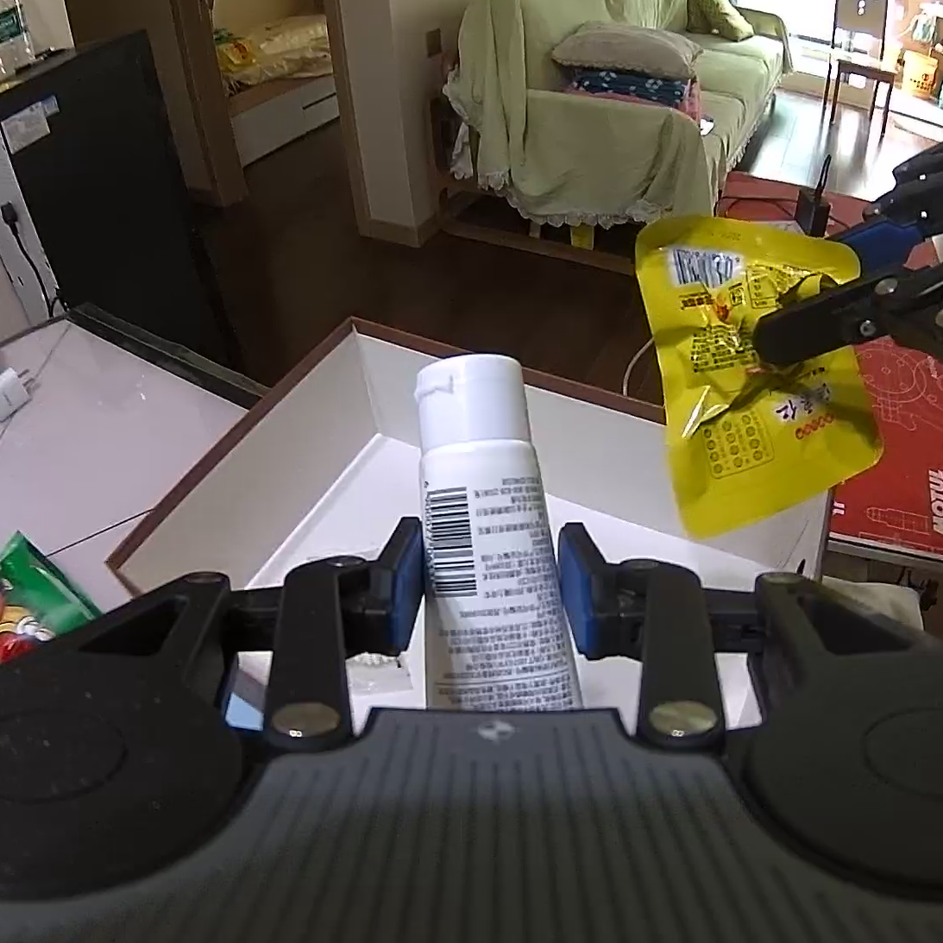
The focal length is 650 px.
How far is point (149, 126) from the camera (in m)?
0.869
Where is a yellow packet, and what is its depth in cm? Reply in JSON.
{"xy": [757, 438], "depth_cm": 20.0}
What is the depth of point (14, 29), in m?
0.719
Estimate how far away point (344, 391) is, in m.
0.466
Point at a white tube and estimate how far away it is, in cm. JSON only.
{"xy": [499, 644], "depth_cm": 12.5}
